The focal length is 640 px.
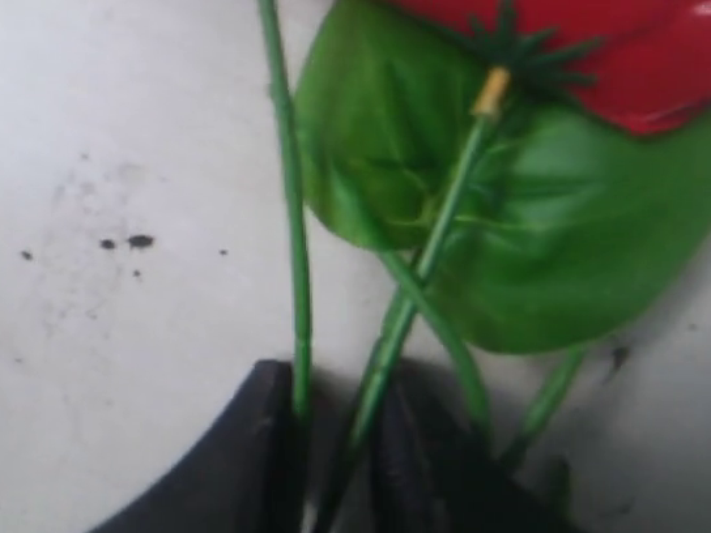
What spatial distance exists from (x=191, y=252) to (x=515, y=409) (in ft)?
0.207

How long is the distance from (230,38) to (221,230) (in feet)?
0.108

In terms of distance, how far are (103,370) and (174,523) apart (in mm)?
56

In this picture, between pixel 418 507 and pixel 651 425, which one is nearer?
pixel 418 507

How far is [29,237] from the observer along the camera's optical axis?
0.372 feet

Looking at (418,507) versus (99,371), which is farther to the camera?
(99,371)

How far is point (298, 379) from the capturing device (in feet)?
0.353

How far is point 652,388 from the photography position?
116mm

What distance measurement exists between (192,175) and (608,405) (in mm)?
83

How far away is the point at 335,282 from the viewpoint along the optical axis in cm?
11.2

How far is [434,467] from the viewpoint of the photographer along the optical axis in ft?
0.269

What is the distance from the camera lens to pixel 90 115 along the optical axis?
110 mm

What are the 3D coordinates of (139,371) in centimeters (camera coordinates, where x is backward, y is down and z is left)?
(-11.7, 1.9, 3.9)

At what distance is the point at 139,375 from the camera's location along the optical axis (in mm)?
117

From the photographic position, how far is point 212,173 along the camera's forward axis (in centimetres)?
11.1

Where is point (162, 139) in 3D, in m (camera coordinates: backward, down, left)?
(-0.110, -0.022, 0.034)

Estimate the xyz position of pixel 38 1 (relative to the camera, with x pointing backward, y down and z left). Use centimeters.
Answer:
(-10.8, -4.5, 5.4)

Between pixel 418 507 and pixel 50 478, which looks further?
pixel 50 478

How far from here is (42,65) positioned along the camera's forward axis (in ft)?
0.359

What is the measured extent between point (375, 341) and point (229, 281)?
2.8cm
